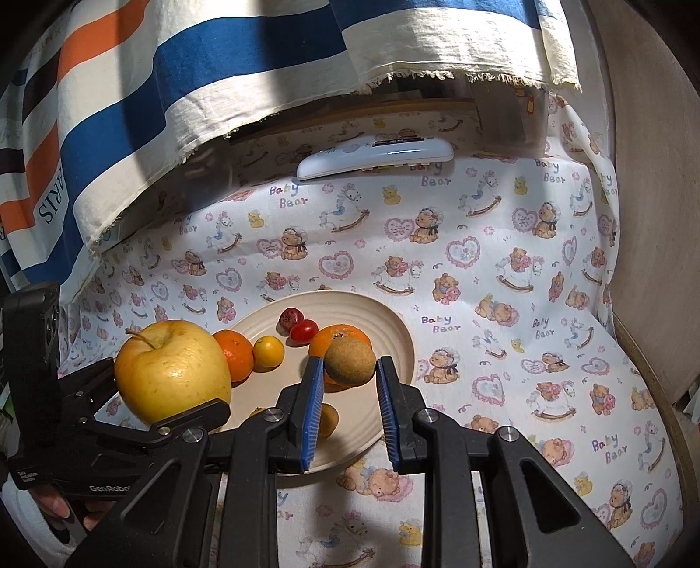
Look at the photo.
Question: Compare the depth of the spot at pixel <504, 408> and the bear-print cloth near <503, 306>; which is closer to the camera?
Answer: spot at pixel <504, 408>

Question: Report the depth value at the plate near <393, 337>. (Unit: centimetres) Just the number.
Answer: 23.0

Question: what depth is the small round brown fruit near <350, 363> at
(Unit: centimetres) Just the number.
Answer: 11.3

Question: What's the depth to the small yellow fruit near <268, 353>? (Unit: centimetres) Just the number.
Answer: 22.2

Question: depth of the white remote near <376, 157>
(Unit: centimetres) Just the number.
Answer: 20.0

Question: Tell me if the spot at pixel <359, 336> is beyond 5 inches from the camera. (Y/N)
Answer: Y

